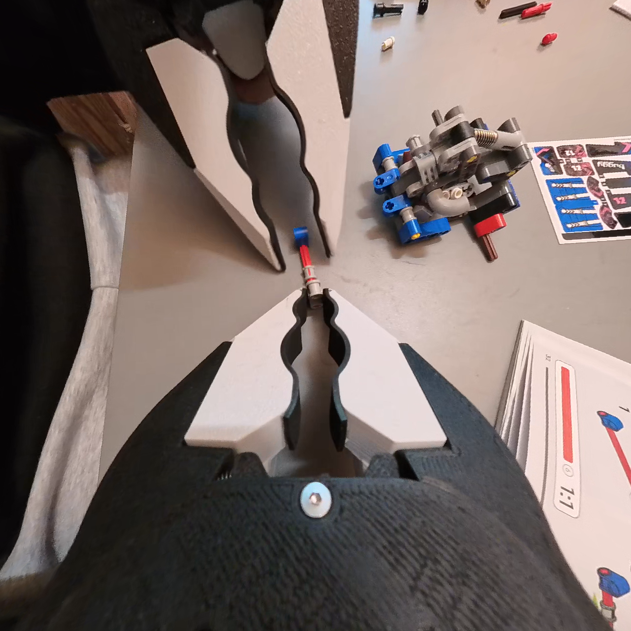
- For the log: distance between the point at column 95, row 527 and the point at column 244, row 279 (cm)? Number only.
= 13
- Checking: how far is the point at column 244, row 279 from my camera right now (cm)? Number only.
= 16
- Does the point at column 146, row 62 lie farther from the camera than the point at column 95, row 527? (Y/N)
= Y
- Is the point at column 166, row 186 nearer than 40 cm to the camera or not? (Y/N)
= Y
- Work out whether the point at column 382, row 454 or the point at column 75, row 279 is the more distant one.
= point at column 75, row 279
